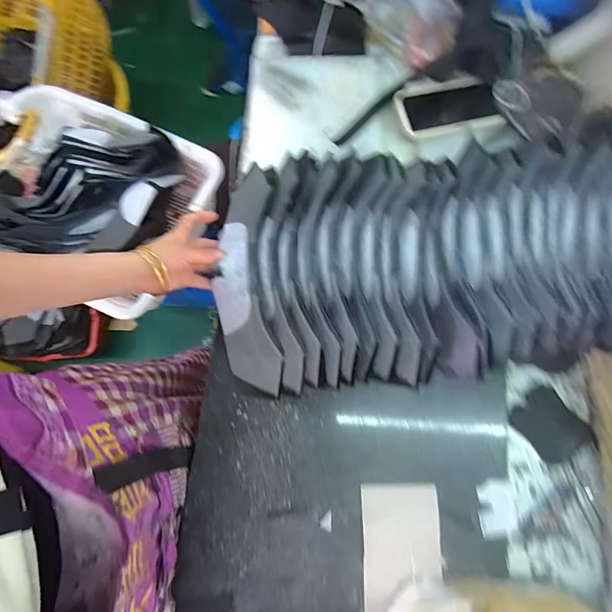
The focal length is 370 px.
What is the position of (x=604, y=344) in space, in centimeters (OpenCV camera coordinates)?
(38.7, 5.0, 47.9)

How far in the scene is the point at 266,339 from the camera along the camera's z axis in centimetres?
46.8

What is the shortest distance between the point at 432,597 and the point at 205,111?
1.646 metres

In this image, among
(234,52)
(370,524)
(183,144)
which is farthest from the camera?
(234,52)

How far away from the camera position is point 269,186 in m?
0.498

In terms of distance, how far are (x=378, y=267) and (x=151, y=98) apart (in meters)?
1.501

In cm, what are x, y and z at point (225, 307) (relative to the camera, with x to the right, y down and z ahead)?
(-10.4, 0.2, 47.6)

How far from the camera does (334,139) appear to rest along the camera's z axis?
56.2 cm

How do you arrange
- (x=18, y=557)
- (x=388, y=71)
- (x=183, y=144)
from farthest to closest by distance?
(x=183, y=144) → (x=388, y=71) → (x=18, y=557)

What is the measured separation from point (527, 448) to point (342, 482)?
25.8 cm

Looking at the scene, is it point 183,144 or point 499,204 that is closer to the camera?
point 499,204

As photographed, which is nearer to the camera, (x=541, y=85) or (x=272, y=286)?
(x=272, y=286)

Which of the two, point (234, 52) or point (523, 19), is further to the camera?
point (234, 52)

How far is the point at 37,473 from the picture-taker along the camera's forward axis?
19.1cm

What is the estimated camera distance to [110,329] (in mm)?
1216

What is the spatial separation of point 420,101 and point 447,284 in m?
0.303

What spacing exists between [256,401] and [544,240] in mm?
429

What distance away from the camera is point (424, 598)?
0.417m

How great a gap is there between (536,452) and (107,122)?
93.9cm

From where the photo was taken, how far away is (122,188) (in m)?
0.702

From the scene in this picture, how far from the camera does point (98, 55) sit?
3.406 feet

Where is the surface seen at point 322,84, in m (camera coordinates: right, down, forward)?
(0.026, -0.340, 0.569)

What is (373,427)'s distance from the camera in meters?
0.479
